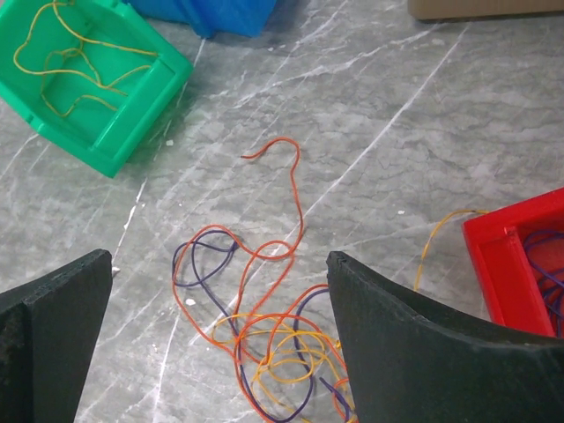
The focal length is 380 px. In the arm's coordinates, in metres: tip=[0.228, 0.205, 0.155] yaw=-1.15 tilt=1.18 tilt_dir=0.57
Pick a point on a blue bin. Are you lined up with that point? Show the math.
Blue bin: at (210, 18)
Where the gripper would land if lowered straight down: (293, 287)
Offset right in the image ≈ -0.057 m
Offset up in the image ≈ 0.232 m
Image right, in the arm's axes = (cos(yaw), sin(yaw)) = (cos(-1.15), sin(-1.15)) = (0.408, -0.913)
Image up, in the arm's axes = (-sin(yaw), cos(yaw)) = (0.913, 0.408)
Move = offset right × image right + offset up × image up = -0.057 × (0.408, -0.913) + 0.232 × (0.913, 0.408) = (0.189, 0.147) m
Target = tip + move = (0.228, 0.205) + (0.189, 0.147) = (0.417, 0.352) m
Length of the move = √(0.189² + 0.147²) = 0.239 m
Lined up (within 0.02 m)? 0.239 ≥ 0.02, so no
